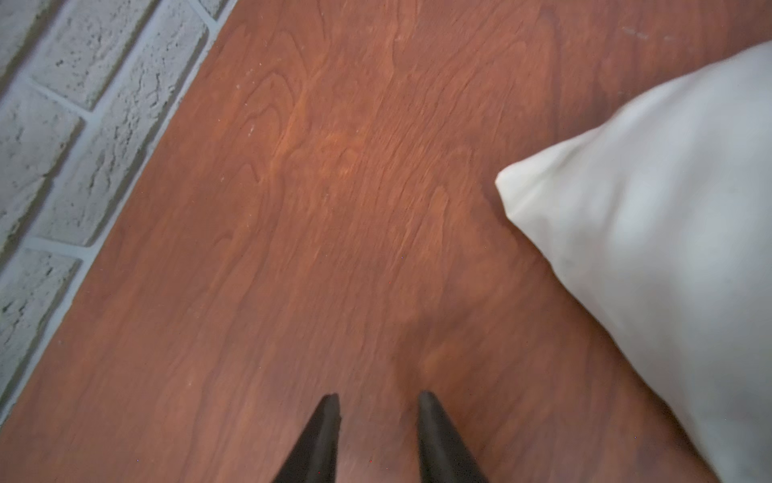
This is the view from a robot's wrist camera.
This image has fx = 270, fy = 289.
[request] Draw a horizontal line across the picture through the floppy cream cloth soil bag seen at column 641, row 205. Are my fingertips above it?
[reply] no
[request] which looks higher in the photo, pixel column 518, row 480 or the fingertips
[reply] the fingertips
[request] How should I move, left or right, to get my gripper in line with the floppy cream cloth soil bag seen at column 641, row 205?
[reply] right
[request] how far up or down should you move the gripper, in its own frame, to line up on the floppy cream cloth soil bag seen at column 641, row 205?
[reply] up 6.3 cm
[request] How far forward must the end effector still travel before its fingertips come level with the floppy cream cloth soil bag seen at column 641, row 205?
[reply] roughly 1.4 cm
